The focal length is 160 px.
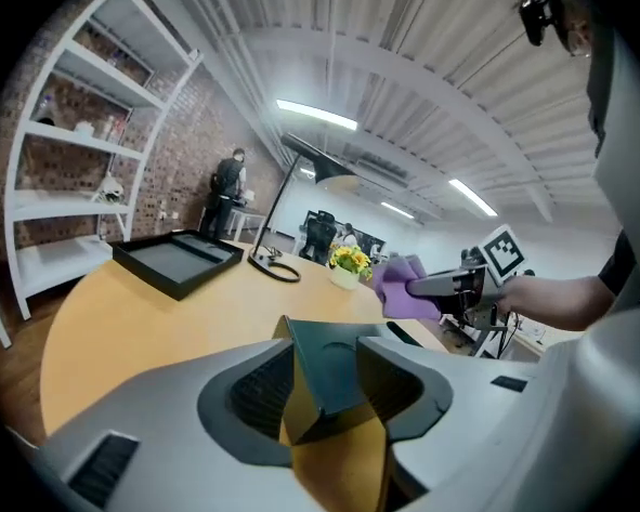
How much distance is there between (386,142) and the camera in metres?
2.69

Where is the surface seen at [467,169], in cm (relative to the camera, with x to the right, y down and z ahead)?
(268.5, -159.7, 214.4)

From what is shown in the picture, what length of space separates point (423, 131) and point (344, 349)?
317.5cm

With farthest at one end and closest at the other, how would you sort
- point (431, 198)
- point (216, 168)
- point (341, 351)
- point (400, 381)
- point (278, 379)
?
point (431, 198), point (216, 168), point (341, 351), point (278, 379), point (400, 381)

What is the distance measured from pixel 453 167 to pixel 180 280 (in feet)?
12.84

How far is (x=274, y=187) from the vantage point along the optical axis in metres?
5.52

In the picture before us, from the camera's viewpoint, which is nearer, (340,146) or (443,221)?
(340,146)

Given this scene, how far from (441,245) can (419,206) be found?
4.249ft

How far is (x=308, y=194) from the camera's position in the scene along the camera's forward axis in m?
5.07

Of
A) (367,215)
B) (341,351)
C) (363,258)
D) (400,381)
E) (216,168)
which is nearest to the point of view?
(400,381)

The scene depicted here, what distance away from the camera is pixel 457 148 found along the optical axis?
1.85m

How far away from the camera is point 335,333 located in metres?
0.23

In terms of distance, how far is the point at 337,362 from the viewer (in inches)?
6.74

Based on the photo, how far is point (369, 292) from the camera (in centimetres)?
77.6

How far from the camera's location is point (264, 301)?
37.9 centimetres

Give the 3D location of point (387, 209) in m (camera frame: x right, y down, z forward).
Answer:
(2.136, -1.493, 4.878)

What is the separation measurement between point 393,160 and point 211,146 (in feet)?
10.90

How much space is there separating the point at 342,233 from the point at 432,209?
125.86 inches

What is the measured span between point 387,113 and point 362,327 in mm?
3034

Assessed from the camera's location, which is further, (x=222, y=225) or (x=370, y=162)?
(x=370, y=162)

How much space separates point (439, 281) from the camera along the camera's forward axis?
21.6cm

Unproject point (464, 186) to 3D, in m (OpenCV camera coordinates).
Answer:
(2.203, -1.069, 1.890)

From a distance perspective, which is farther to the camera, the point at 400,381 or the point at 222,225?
the point at 222,225
